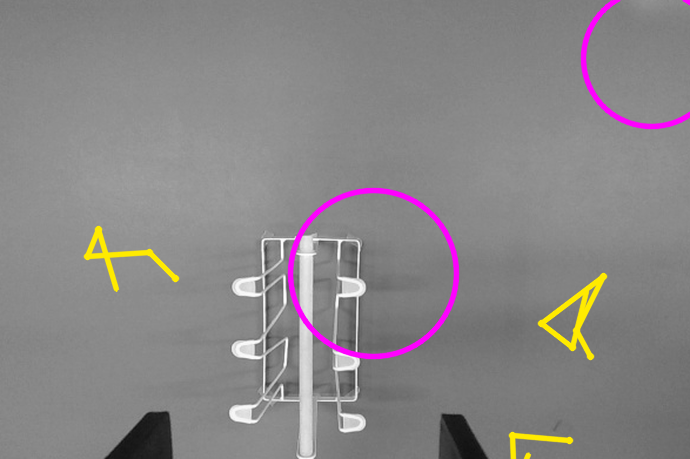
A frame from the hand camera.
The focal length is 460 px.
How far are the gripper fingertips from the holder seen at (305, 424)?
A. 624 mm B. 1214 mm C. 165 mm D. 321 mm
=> D
